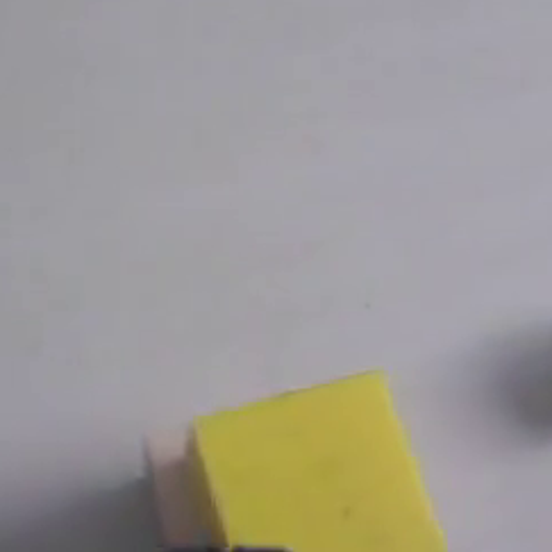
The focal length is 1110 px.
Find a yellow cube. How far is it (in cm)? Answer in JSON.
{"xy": [307, 473], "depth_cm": 32.1}
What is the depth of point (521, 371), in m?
0.480
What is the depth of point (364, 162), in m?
0.504
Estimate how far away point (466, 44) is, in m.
0.525
